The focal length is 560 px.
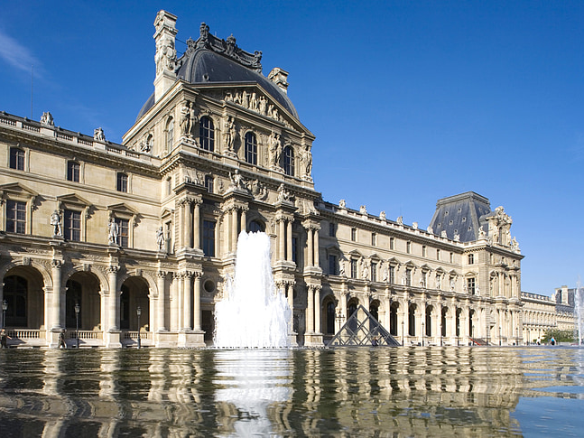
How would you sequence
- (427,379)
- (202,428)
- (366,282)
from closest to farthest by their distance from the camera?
1. (202,428)
2. (427,379)
3. (366,282)

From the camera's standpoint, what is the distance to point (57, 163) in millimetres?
40441

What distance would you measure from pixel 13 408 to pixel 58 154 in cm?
3799

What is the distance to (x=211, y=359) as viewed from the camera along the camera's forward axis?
18.5 m

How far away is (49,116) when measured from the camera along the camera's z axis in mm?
40924

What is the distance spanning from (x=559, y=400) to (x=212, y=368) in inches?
336

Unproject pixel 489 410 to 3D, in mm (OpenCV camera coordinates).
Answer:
(2198, 2129, 6249)

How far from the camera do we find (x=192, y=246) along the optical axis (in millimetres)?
42822

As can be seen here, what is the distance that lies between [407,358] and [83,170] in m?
30.1

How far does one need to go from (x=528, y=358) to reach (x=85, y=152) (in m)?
33.4

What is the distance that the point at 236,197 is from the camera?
4507 cm

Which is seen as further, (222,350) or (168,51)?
(168,51)

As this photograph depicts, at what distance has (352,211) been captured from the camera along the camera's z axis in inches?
2580

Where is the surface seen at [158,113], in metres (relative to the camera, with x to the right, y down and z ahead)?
(-11.69, -9.24, 48.55)

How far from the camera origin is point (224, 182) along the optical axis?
46.8 metres

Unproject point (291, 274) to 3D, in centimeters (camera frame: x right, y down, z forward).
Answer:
(-8, 486, 4845)

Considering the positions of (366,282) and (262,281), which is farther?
(366,282)

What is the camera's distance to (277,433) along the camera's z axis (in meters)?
4.79

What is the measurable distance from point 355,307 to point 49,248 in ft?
118

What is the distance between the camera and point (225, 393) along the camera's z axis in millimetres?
7900

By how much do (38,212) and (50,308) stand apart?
7.65 metres

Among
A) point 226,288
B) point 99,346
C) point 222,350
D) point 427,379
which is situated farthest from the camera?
point 226,288

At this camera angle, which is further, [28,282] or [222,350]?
[28,282]
